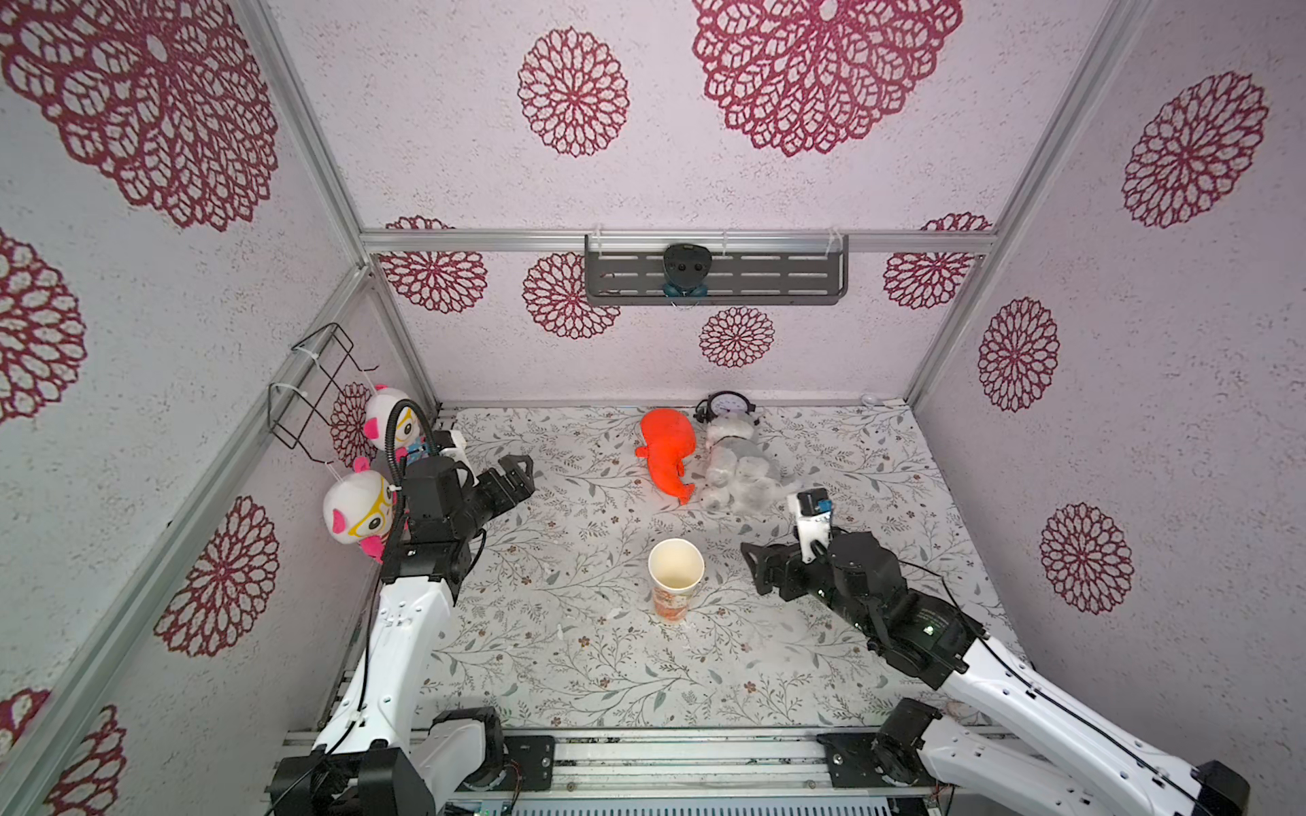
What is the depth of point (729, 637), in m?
0.88
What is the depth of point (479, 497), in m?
0.70
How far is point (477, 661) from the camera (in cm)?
85.4
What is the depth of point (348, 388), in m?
0.95
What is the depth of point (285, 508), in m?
0.79
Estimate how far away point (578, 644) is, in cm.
87.3
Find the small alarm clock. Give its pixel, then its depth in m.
(718, 402), 1.216 m
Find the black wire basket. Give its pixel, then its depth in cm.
(303, 405), 76.9 cm
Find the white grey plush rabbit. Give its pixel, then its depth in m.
(739, 477), 0.966 m
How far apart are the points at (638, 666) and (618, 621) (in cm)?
8.4
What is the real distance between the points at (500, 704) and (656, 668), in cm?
25.8
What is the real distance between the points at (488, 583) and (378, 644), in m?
0.47
